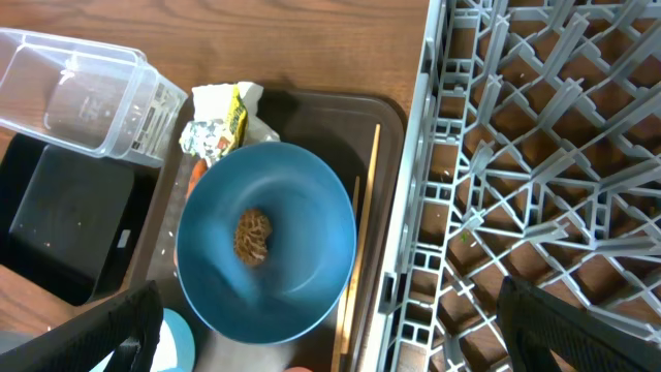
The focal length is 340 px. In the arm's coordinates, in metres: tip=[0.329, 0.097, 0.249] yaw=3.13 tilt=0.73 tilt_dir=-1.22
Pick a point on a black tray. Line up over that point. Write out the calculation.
Black tray: at (324, 122)
Where the gripper would land: (400, 283)
Gap right in the picture ~ -0.086 m
Gap up in the picture ~ 0.177 m
Picture right, in the arm's axes = (cos(yaw), sin(yaw)) = (cos(3.13), sin(3.13)) = (-1.000, 0.012)
Picture up, in the arm's axes = (-sin(yaw), cos(yaw)) = (-0.012, -1.000)
Move = gap right * picture right + gap up * picture up = -0.086 * (-1.000, 0.012) + 0.177 * (-0.012, -1.000) = (0.084, -0.178) m
New position = tip + move = (0.329, 0.097) + (0.084, -0.178) = (0.413, -0.081) m
Length of the move = sqrt(0.084**2 + (-0.178)**2) = 0.197 m
Lined up before the move (within 0.02 m)? 0.197 >= 0.02, so no
